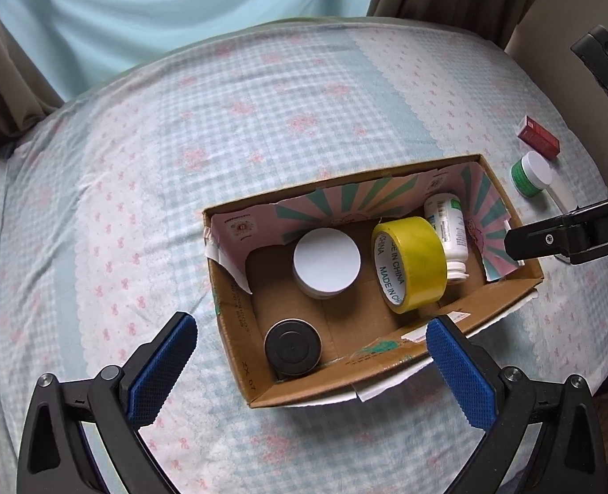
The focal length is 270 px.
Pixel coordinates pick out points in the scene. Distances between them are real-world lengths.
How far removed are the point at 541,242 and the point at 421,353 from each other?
130 millimetres

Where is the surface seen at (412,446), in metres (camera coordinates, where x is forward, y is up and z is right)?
(0.240, -0.238, 0.125)

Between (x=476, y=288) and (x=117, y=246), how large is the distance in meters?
0.497

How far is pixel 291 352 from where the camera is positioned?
0.241m

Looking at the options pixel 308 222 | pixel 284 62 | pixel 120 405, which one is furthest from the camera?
pixel 284 62

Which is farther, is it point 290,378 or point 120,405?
point 290,378

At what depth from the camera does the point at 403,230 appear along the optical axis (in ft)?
0.805

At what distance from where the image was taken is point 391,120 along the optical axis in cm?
40.2

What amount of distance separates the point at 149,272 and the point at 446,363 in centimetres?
34.1

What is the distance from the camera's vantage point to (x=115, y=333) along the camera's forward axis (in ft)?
0.931

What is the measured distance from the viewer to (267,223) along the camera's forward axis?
0.278 m

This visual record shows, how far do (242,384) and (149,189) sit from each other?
314mm

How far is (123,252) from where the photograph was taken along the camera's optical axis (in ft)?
1.059

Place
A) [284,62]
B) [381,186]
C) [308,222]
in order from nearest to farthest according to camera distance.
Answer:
1. [381,186]
2. [308,222]
3. [284,62]

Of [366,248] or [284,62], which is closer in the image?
[366,248]

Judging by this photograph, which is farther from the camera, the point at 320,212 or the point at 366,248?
the point at 366,248

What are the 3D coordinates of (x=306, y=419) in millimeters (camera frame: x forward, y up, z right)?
(260, -192, 1)

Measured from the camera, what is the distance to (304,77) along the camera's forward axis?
43.6 cm

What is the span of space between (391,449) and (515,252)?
261 millimetres

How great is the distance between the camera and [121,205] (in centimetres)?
34.8

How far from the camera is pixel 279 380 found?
25.5 cm

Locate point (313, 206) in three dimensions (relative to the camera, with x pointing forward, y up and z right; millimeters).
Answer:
(276, 42, 10)

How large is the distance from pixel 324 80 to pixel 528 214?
1.460 feet
